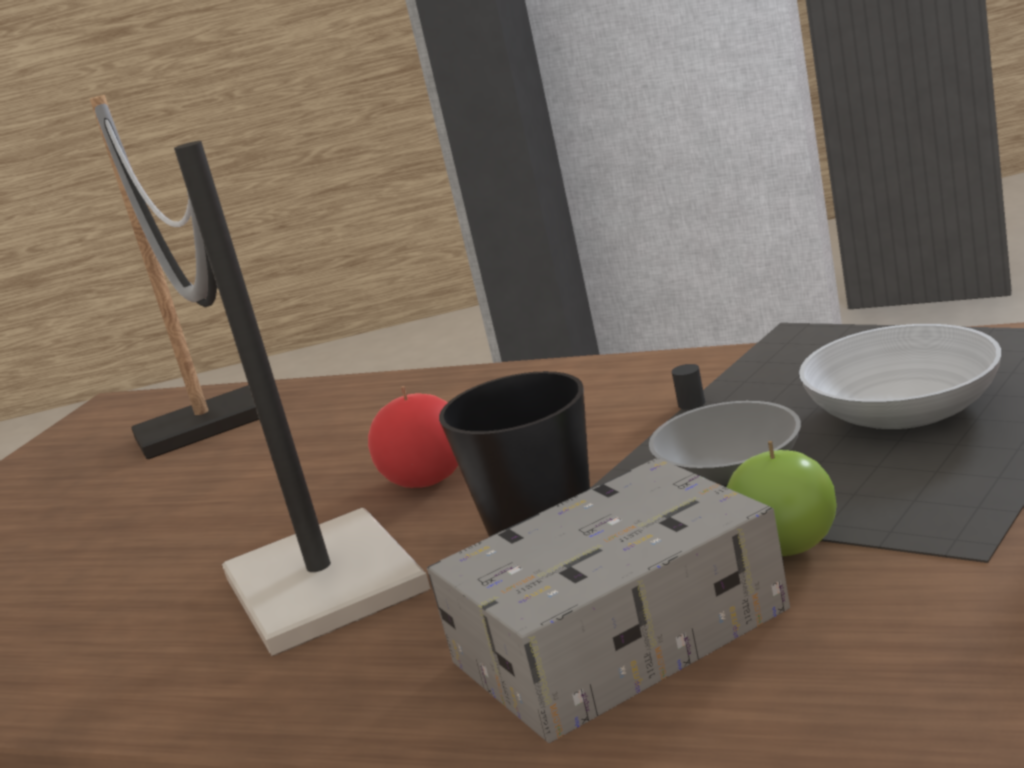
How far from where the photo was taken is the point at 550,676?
2.081 feet

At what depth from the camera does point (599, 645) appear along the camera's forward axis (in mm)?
645

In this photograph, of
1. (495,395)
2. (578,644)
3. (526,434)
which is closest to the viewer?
(578,644)

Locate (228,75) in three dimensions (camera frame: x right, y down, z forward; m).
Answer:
(-0.882, -0.960, 4.101)

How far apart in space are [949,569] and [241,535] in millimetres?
492

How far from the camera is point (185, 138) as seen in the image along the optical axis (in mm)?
4152

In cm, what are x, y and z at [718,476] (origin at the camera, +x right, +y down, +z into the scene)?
(12.9, 5.8, 82.4)

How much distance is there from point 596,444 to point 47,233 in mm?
3637

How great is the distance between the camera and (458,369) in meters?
1.174

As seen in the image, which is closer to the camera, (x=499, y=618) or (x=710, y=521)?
(x=499, y=618)

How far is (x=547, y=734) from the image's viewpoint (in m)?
0.641

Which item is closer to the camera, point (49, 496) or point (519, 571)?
point (519, 571)

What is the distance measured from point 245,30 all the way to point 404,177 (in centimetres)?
66.5

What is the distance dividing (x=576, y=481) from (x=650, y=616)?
15.3cm

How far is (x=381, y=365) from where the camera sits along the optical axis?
4.072 meters

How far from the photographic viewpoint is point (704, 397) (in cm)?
98.0

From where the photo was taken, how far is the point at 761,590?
0.692m
